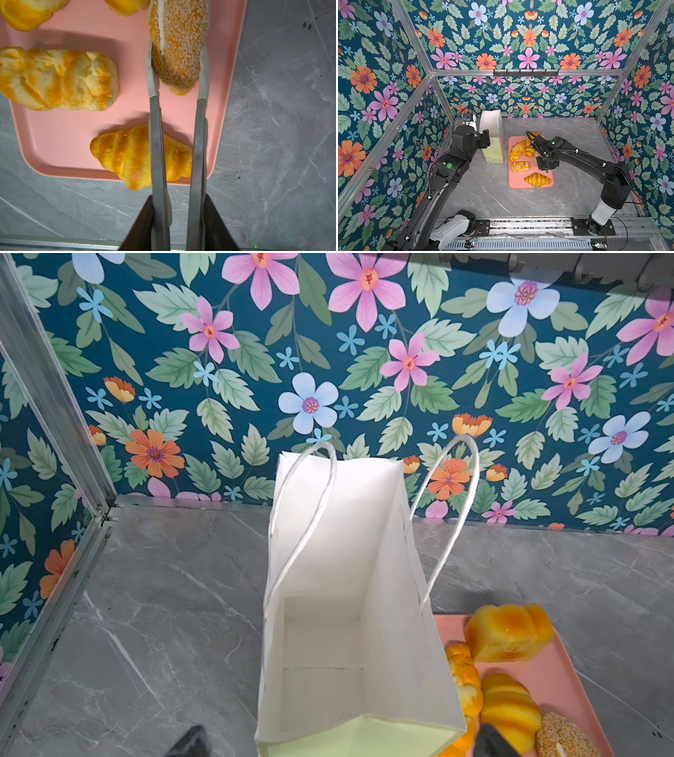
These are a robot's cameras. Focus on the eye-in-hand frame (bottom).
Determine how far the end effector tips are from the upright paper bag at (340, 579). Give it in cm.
34.1
